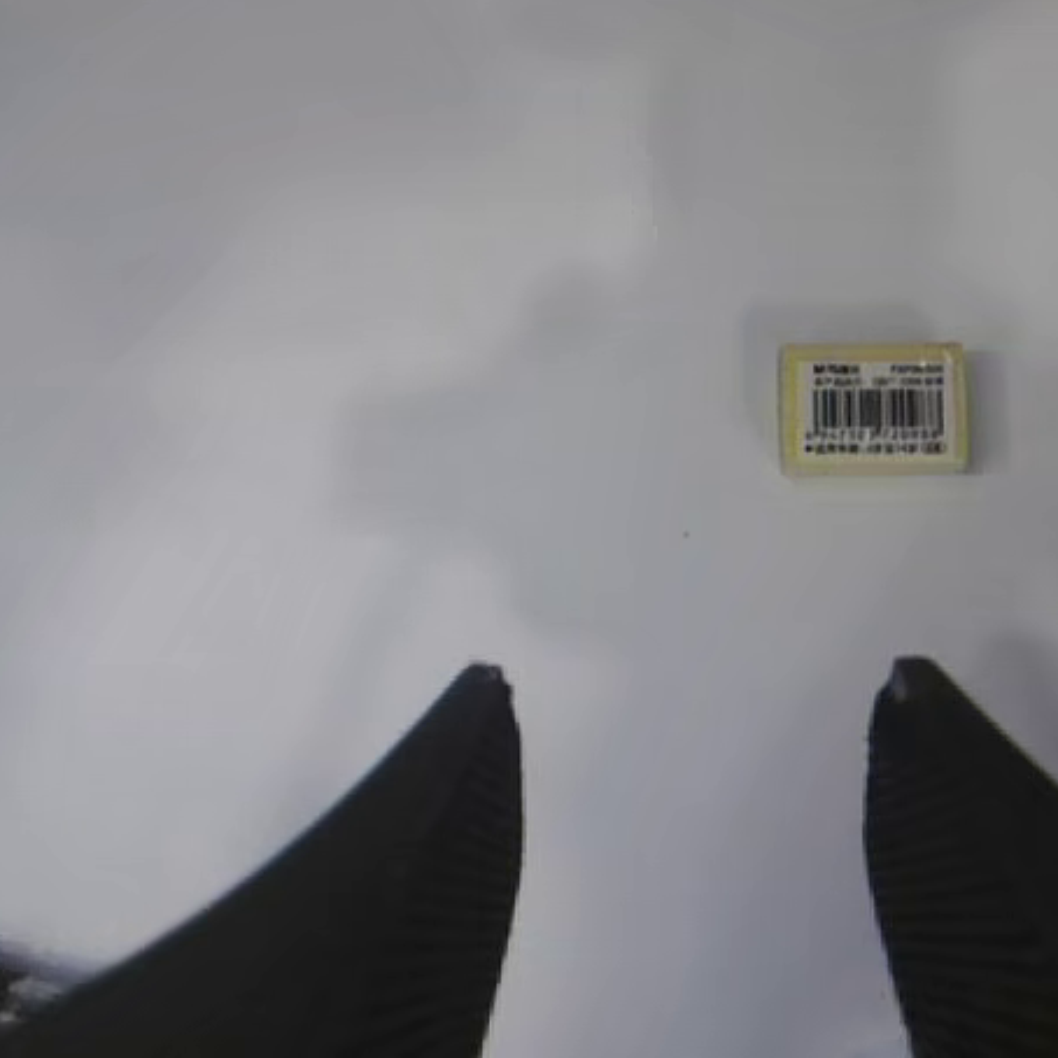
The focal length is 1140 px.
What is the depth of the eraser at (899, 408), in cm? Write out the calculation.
Real size ≈ 3.2 cm
Edge pixels: (781, 408), (965, 408)
Apparent size = 965 - 781 = 184 px
Depth = focal length · real size / apparent size = 1140 · 3.2 / 184 = 19.8 cm
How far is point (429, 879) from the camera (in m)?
0.08
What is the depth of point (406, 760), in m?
0.10
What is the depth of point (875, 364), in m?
0.20
